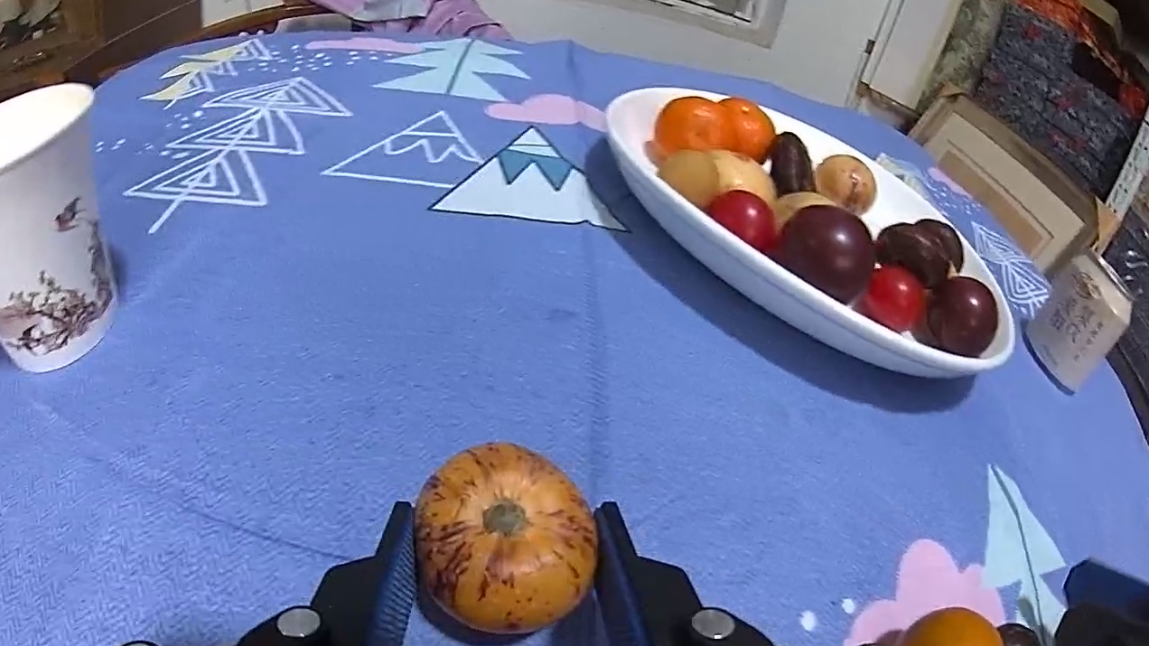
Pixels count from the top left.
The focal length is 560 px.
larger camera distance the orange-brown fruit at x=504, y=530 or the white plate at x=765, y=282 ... the white plate
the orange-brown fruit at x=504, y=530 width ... 0.04m
